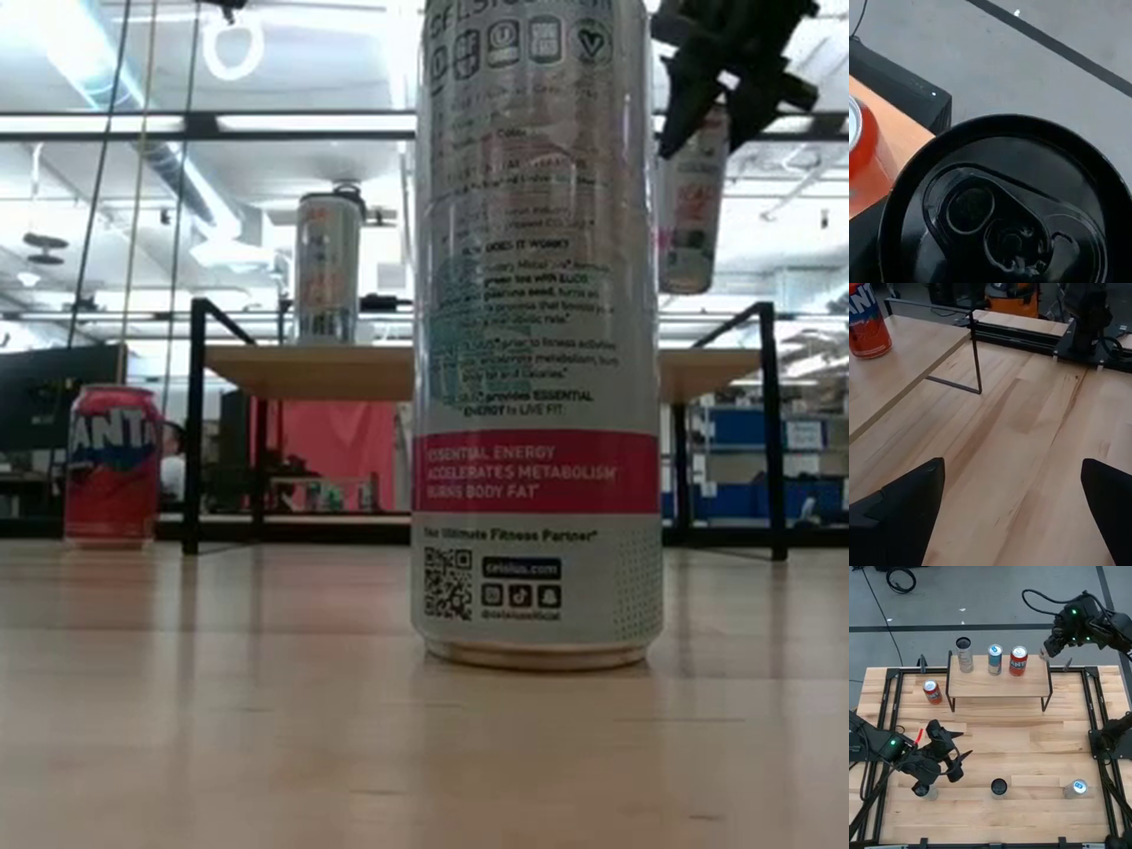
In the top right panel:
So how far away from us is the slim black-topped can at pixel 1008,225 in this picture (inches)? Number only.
2.8

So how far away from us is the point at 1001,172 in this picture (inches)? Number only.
3.1

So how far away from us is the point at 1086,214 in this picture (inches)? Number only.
3.1

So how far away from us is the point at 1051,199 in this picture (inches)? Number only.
3.0

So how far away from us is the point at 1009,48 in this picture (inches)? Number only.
66.1

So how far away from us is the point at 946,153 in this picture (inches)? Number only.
3.1

